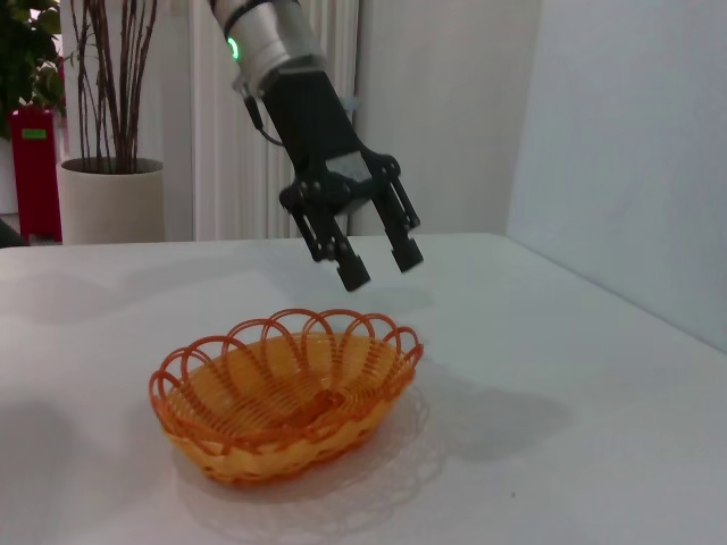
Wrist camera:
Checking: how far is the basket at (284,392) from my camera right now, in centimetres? 43.2cm
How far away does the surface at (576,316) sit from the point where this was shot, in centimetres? 62.1cm
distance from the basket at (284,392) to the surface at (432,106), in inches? 43.1in
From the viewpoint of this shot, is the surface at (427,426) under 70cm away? yes
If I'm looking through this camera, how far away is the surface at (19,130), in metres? 2.871m
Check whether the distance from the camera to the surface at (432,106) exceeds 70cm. yes
